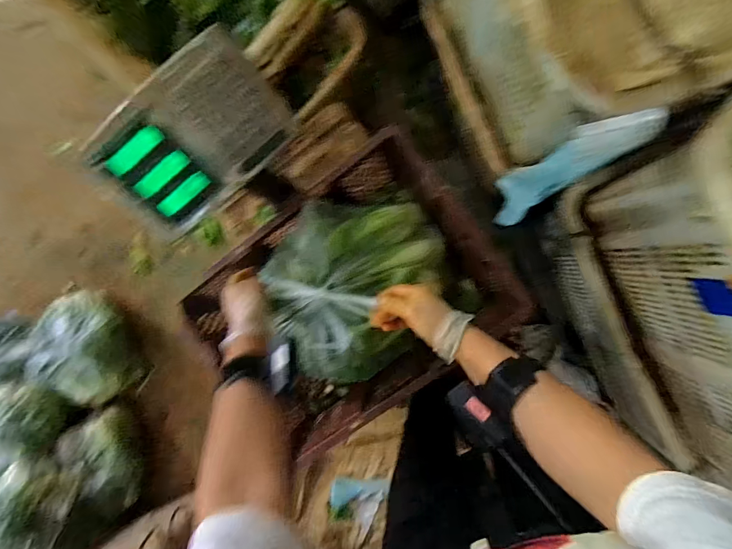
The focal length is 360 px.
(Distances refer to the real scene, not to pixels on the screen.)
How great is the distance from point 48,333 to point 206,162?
113.4 centimetres

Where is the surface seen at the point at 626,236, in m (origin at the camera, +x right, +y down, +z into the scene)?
(0.402, -0.059, 0.549)

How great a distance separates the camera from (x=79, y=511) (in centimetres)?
114.2

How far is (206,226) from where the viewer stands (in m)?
1.252

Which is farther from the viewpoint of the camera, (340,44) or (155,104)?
(340,44)

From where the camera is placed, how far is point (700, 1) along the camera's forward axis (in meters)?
0.331

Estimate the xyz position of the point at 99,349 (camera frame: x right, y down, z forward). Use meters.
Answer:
(-0.929, 0.262, 1.245)

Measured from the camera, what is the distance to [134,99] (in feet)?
1.280

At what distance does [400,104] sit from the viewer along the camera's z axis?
4.154 feet

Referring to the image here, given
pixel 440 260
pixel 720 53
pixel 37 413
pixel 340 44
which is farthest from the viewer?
pixel 37 413

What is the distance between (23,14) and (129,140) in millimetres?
1496

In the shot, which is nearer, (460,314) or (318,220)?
(460,314)

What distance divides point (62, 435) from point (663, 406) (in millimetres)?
1692

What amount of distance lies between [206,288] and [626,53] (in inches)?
24.96

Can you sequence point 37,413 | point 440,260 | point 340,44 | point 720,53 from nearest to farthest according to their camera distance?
point 720,53 → point 440,260 → point 340,44 → point 37,413

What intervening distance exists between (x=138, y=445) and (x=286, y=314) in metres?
1.213

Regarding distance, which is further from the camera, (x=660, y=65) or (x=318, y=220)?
(x=318, y=220)

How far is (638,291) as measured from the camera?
59.4cm

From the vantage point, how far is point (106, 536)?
1177 millimetres

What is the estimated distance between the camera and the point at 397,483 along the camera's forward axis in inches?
24.14

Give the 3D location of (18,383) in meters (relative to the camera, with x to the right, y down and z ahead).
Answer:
(-1.164, 0.365, 1.194)

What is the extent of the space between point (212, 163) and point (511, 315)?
0.995m

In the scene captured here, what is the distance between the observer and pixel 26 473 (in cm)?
112.1
